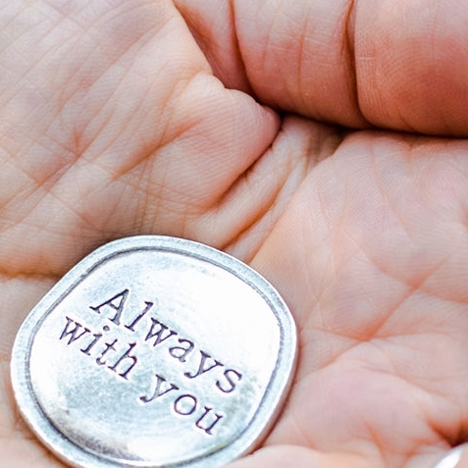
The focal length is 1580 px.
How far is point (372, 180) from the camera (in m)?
0.169
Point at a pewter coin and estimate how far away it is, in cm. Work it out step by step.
Pixel: (154, 360)
Edges: (15, 392), (292, 330)
Apparent span = √((292 - 15)² + (392 - 330)²) = 284 px
Physical span ≈ 3.0 cm
Distance from the camera = focal length × physical span / apparent span = 1580 × 3.0 / 284 = 16.7 cm
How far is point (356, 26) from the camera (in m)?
0.164
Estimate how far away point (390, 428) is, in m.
0.154
